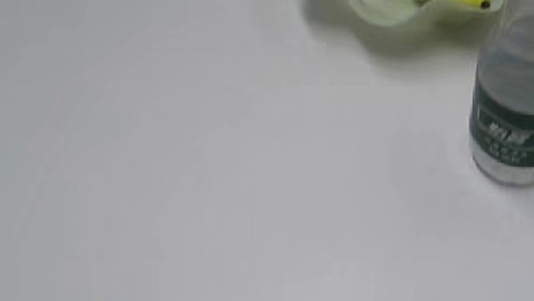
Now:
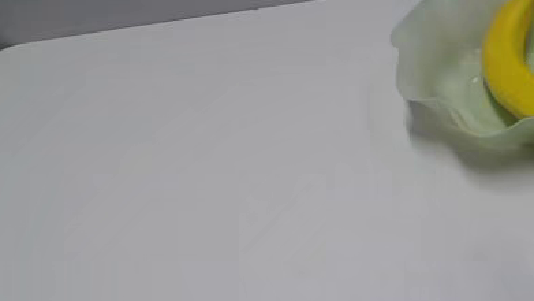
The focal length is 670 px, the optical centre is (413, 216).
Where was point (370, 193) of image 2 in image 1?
[270, 97]
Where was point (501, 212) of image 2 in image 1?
[417, 106]
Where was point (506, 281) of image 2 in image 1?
[427, 185]
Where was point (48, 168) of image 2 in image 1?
out of view
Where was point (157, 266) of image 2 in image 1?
[36, 207]
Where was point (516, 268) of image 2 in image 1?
[438, 170]
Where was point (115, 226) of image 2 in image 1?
out of view
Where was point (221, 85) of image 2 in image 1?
out of view
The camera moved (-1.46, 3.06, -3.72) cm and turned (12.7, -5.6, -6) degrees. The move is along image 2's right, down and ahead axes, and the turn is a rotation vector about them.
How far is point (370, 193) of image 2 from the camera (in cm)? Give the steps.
Same point in image 1: (270, 97)
Lens distortion: small
Corrected for the turn = (270, 97) rotated by (-12.7, 5.6, 6) degrees = (344, 237)
Disparity in y = 237 - 193 = 44 px
Pixels from centre = 237 - 216 = 21 px
Depth = (focal length · move down - pixels from centre · move ahead) / disparity = (670 · 3.06 - 21 · (-3.72)) / 44 = (2050.2 - (-78.12)) / 44 = 2128.32 / 44 = 48.4 cm
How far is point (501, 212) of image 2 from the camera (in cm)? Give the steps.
Same point in image 1: (417, 106)
Lens distortion: small
Corrected for the turn = (417, 106) rotated by (-12.7, 5.6, 6) degrees = (486, 260)
Disparity in y = 260 - 212 = 48 px
Pixels from centre = 260 - 216 = 44 px
Depth = (focal length · move down - pixels from centre · move ahead) / disparity = (670 · 3.06 - 44 · (-3.72)) / 48 = (2050.2 - (-163.68)) / 48 = 2213.88 / 48 = 46.1 cm
